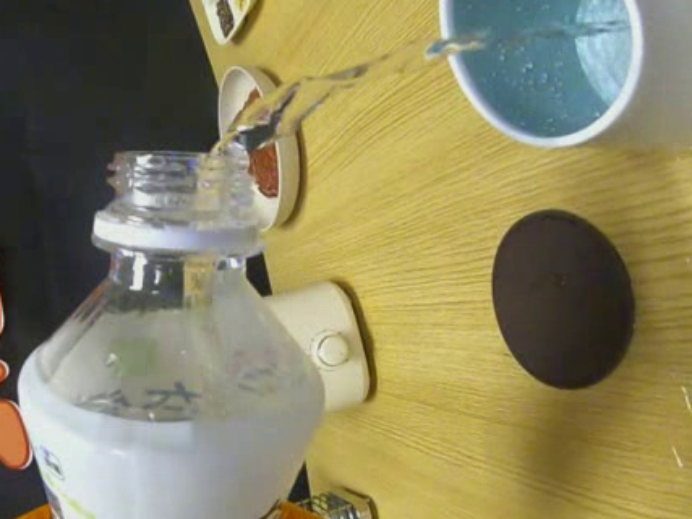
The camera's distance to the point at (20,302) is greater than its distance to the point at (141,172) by 54.3cm.
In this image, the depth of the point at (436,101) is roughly 31.9cm.
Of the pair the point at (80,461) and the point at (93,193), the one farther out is the point at (93,193).
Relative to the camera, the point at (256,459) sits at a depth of 8.2cm.
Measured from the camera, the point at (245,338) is 9.2cm away.
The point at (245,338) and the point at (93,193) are 69.2cm apart.
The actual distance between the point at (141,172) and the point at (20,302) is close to 68.4cm.
